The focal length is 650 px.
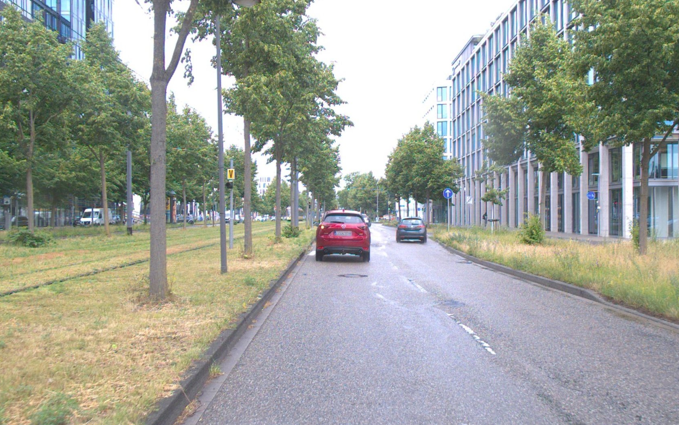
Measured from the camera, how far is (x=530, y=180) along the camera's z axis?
2726 inches

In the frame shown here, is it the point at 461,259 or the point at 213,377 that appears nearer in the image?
the point at 213,377

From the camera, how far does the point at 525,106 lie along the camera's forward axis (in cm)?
2878

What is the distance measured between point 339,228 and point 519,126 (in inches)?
469

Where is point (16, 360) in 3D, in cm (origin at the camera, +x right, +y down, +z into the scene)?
(-313, 136, 639)

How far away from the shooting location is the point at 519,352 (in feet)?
24.8

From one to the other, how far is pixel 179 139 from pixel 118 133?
8535mm

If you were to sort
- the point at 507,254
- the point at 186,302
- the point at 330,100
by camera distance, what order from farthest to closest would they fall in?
the point at 330,100, the point at 507,254, the point at 186,302

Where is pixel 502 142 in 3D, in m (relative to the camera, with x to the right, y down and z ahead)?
(7.56, -3.08, 30.20)

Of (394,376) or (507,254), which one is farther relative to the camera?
(507,254)

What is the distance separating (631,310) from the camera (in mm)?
10760

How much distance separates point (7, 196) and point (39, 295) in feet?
145

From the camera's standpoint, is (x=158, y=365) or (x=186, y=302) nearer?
(x=158, y=365)

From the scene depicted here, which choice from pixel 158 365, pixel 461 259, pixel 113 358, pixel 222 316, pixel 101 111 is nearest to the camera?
pixel 158 365

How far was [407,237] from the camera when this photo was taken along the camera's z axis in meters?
37.4

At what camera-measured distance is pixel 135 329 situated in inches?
308

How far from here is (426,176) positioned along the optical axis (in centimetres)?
6730

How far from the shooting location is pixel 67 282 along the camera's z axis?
1389cm

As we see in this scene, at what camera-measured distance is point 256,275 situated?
47.7ft

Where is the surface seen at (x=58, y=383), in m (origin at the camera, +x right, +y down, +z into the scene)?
(-2.25, 1.30, 5.29)

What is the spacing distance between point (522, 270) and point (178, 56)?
1124cm

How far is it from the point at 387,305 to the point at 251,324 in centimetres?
306

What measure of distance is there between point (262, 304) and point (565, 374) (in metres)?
5.39
